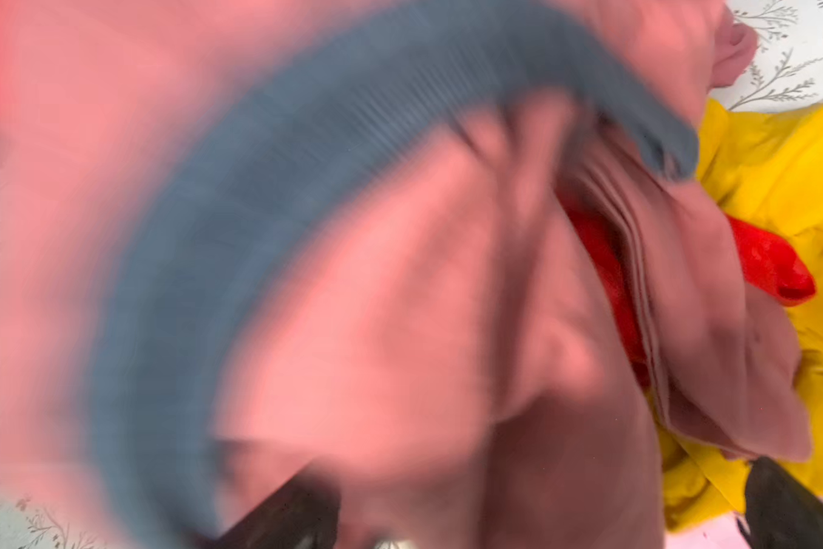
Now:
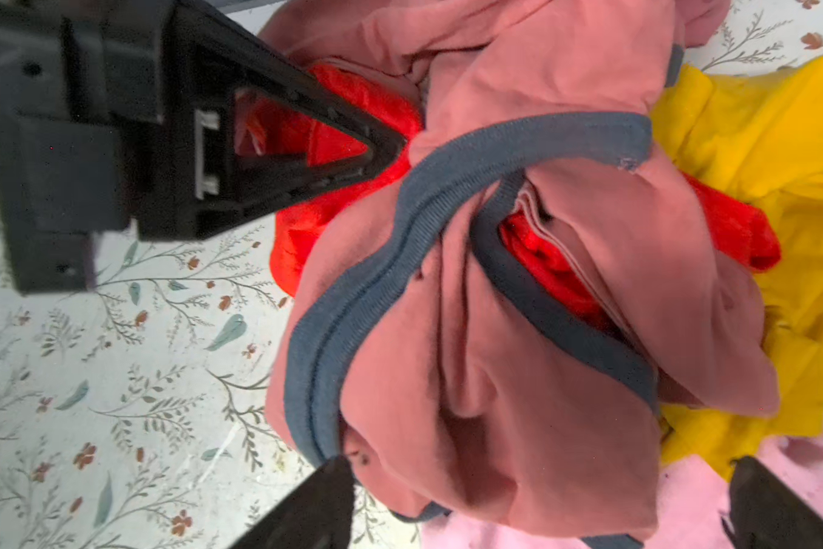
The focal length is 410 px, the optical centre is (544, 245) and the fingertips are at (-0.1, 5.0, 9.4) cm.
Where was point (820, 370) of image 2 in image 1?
out of view
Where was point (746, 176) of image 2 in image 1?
[775, 210]
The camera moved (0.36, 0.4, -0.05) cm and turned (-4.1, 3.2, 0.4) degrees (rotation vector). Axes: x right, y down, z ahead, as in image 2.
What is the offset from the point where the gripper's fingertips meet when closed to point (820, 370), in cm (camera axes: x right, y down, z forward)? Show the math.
Match in image 1: out of view, so can't triangulate
Estimated depth: about 20.2 cm
Right of the camera: about 13.7 cm
Down from the camera: about 5.8 cm
Offset = (right, down, depth) - fingertips = (13.7, 5.8, 20.2) - (-0.1, 5.0, 9.4) = (13.8, 0.8, 10.8) cm
If I closed now, would that point be between the fingertips? no
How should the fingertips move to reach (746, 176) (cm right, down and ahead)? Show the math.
Match in image 1: (775, 210)
Lens distortion: small, but non-square pixels can throw off triangulation
Estimated depth: about 18.7 cm
Right of the camera = (x - centre x) * depth / focal length = (746 - 544) * 18.7 / 410 = 9.2 cm
Down from the camera = (y - centre y) * depth / focal length = (176 - 245) * 18.7 / 410 = -3.1 cm
Offset = (right, down, depth) - fingertips = (9.2, -3.1, 18.7) - (-0.1, 5.0, 9.4) = (9.3, -8.1, 9.3) cm
If I closed now, would that point be between the fingertips? no
